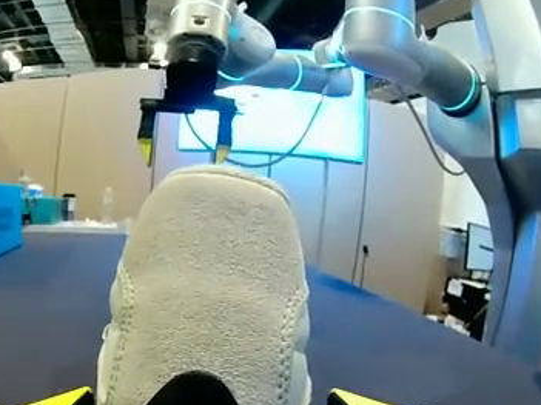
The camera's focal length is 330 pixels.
Input: Where along the depth axis is the point at (381, 128), counting from the camera?
Output: 8.6 feet
Input: Tell me how far into the scene the point at (176, 105) sits, measured from the camera.
Output: 1.4 feet
Input: nearer the camera? the point at (335, 2) or the point at (131, 96)
Output: the point at (131, 96)
Input: Quick one: depth of the point at (327, 270)?
Output: 8.1 feet
